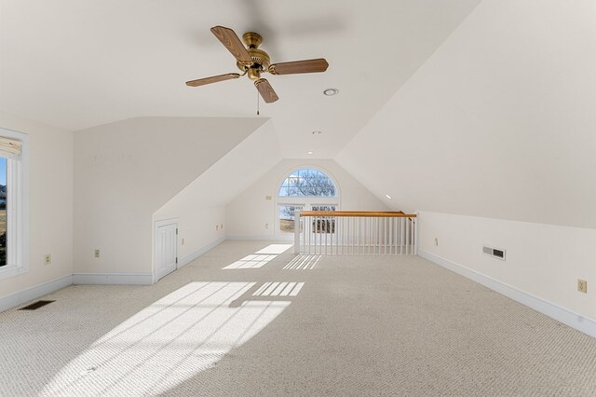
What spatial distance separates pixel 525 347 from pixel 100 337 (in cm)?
360

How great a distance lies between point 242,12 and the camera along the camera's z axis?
1.60 metres

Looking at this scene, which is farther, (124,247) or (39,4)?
(124,247)

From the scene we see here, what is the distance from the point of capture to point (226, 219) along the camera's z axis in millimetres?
7629

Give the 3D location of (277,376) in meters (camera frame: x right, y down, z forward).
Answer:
(-0.14, 1.22, 1.80)

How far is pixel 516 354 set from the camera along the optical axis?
6.75 feet

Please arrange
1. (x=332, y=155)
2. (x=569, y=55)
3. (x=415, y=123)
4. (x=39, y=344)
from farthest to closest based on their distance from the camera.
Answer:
(x=332, y=155), (x=415, y=123), (x=39, y=344), (x=569, y=55)

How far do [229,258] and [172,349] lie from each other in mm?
3245

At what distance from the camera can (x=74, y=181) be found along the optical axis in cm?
362

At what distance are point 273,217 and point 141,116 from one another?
4635 mm

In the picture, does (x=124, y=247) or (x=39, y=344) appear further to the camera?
(x=124, y=247)

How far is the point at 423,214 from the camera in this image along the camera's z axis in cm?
547

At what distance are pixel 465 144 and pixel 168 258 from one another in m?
4.33

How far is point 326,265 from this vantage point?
486 centimetres

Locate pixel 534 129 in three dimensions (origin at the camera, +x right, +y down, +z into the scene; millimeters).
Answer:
(1773, -521, 1969)

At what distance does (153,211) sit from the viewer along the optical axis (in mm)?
3656

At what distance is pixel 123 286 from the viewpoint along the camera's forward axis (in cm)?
359

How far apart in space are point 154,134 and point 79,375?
9.29 ft

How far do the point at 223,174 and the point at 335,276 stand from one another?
2.53 metres

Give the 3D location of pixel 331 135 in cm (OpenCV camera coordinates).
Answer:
(59, -109, 456)

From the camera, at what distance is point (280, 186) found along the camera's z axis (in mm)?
7676

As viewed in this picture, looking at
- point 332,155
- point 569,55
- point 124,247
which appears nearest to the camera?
point 569,55

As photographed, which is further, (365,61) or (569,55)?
(365,61)
